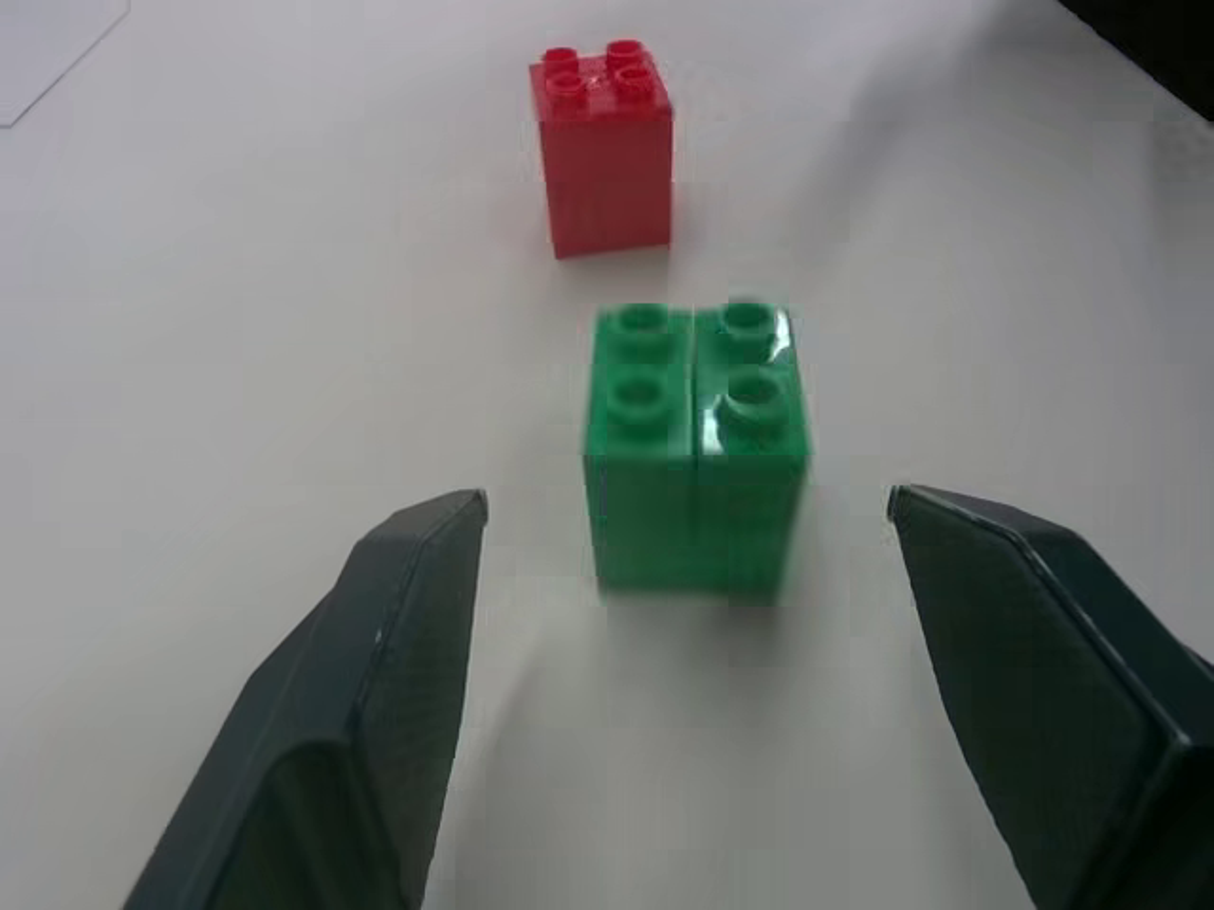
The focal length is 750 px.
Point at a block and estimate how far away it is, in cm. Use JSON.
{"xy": [638, 459], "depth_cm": 9.9}
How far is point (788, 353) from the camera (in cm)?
10.9
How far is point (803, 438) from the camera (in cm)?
9.8
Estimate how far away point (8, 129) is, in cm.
24.1
